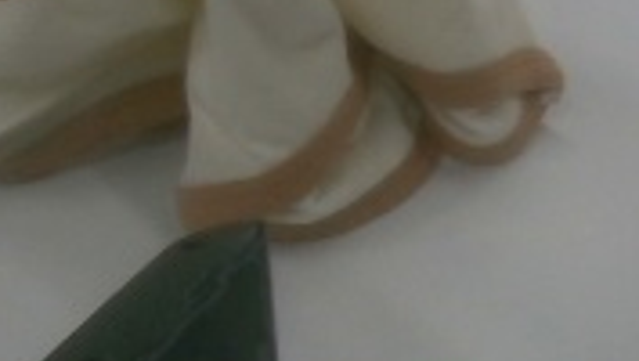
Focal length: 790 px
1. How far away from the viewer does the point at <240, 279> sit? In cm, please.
9.1 cm
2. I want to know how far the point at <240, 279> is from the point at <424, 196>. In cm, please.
13.6 cm
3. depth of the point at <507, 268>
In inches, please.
7.8 in
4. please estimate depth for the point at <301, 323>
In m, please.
0.194 m
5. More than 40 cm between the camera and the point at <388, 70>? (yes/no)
no
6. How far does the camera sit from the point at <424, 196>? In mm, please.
221 mm
